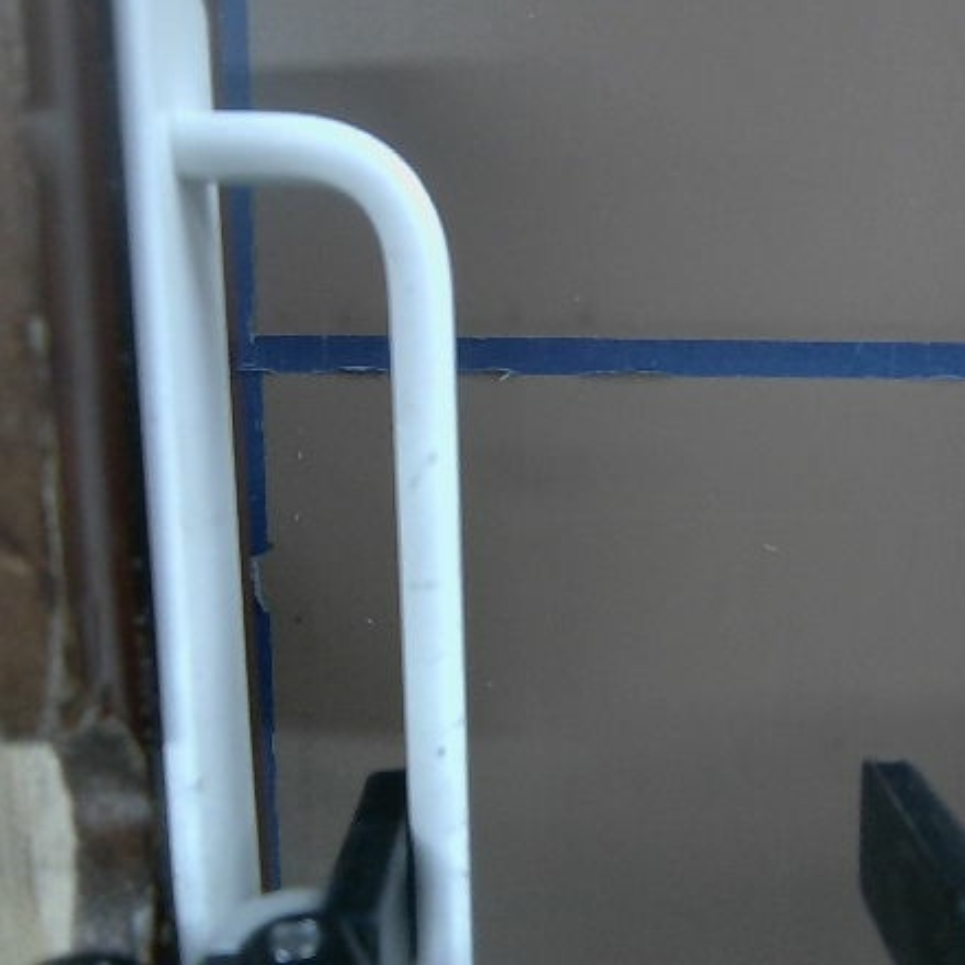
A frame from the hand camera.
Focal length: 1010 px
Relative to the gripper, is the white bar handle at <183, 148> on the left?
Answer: yes
